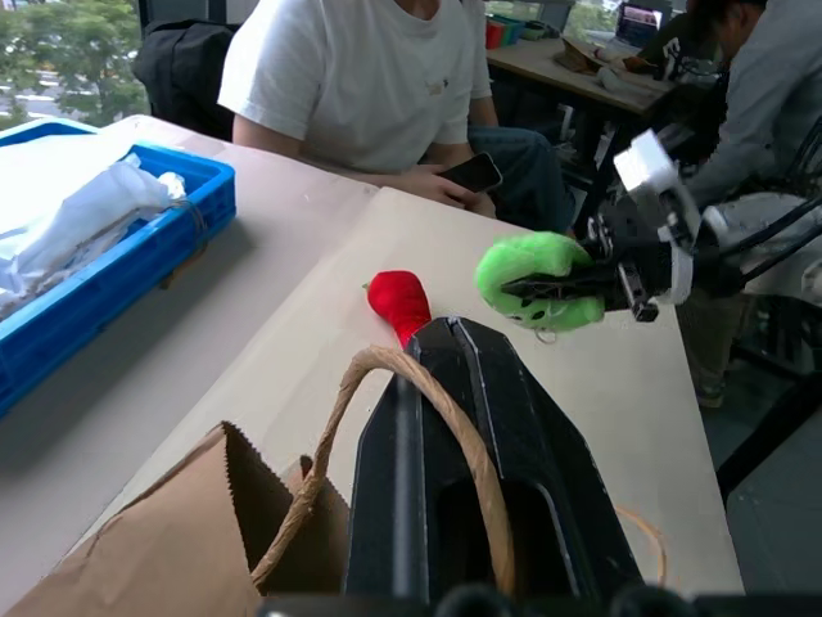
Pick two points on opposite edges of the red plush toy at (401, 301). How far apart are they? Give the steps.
Real size ≈ 4.6 cm
Opposite edges: (382, 317), (422, 286)
Apparent size = √((422 - 382)² + (317 - 286)²) = 51 px
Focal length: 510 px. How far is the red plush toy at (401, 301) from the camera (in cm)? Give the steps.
Depth = focal length × real size / apparent size = 510 × 4.6 / 51 = 46.0 cm
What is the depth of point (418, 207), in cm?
67.4
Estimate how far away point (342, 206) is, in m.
0.636
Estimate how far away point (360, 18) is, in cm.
75.3
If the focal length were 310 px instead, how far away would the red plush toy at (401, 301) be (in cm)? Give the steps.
Depth = focal length × real size / apparent size = 310 × 4.6 / 51 = 28.0 cm
